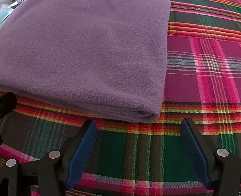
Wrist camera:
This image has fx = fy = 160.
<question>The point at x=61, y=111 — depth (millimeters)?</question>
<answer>About 137 mm.</answer>
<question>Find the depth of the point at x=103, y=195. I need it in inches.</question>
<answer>That's 3.9 in.</answer>
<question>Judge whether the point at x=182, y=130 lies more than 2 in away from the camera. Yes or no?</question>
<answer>Yes.</answer>
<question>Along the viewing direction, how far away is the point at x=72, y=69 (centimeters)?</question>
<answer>It's about 11.3 cm away.</answer>
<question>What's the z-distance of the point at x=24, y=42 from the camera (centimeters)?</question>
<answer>Looks like 12.8 cm.</answer>
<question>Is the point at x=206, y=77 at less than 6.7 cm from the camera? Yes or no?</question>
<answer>No.</answer>
